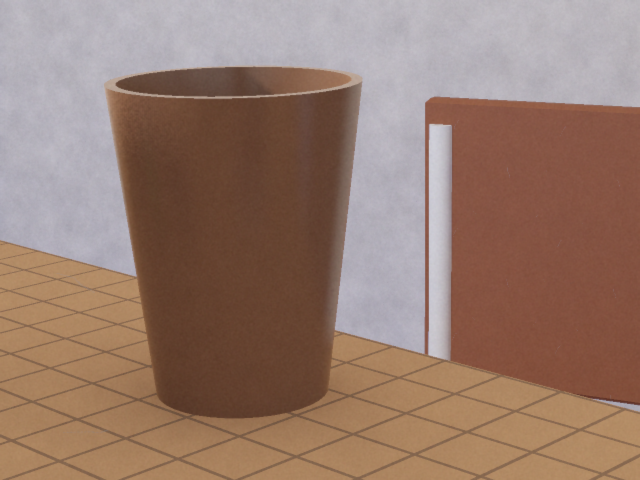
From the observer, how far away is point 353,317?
2.612 metres

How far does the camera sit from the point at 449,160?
5.532ft

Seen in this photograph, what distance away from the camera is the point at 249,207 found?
1.198 feet

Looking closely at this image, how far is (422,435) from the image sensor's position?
37.1 cm

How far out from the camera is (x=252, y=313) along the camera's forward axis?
37.5 cm

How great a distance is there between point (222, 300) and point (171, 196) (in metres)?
0.030

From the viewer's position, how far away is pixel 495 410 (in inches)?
15.29

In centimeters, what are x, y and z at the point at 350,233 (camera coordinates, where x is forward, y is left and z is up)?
(257.8, -5.4, 1.2)

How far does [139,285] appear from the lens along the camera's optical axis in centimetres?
39.3

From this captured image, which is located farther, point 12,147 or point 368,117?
point 12,147

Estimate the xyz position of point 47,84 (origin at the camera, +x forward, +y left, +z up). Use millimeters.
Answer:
(2811, 528, 301)

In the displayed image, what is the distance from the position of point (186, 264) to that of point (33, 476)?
0.066 meters

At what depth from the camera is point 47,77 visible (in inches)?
110.51

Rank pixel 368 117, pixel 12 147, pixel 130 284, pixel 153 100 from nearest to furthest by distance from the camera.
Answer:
pixel 153 100
pixel 130 284
pixel 368 117
pixel 12 147

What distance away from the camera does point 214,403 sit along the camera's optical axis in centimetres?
38.5

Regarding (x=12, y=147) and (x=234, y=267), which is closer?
(x=234, y=267)

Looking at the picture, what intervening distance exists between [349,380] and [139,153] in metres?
0.094

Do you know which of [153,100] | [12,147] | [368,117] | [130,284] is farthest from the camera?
[12,147]

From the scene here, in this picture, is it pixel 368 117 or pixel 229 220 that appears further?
pixel 368 117

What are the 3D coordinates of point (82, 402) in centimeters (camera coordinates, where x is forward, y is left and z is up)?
(39.9, 6.5, -4.5)

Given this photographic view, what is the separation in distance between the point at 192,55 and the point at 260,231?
2314mm

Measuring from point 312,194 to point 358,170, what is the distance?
2.176 m

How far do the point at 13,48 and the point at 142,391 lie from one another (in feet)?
8.260
